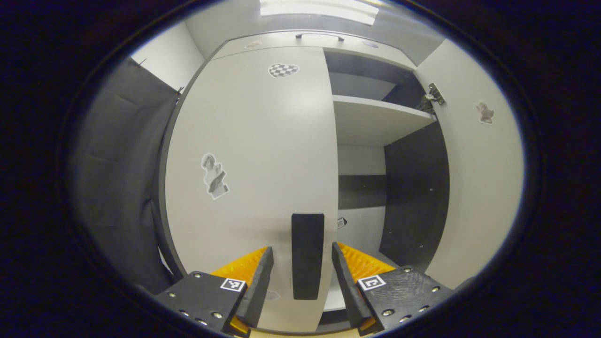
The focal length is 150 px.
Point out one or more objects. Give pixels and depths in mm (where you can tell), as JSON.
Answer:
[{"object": "black cloth wall", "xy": [117, 164]}, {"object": "hinge", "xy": [434, 96]}, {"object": "small sticker", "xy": [485, 112]}, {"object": "dark handle", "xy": [307, 256], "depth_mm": 118}, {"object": "pale shelf", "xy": [380, 118], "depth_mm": 257}, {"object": "checkered heart sticker", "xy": [283, 70], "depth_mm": 182}]

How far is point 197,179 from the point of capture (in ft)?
0.532

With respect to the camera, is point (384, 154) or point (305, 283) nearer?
point (305, 283)

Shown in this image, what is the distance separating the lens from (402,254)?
0.985ft

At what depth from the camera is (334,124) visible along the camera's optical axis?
170 millimetres

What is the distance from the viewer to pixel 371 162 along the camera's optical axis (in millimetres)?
467

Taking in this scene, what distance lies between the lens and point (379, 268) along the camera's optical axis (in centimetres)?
7.9

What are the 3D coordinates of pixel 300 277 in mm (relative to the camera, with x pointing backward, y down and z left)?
(-114, 121, -1)

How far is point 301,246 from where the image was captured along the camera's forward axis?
0.119m

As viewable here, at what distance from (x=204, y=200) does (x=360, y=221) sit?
469 mm

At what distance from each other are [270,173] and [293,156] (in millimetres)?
34

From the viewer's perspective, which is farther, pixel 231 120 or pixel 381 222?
pixel 381 222

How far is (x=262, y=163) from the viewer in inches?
6.47

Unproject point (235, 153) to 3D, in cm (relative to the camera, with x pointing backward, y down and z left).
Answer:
(-16.6, -2.3, 7.5)

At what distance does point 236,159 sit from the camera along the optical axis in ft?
0.541

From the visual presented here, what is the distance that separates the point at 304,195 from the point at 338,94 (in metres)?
0.426

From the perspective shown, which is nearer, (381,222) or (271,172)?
(271,172)

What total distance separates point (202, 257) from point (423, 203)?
462 mm
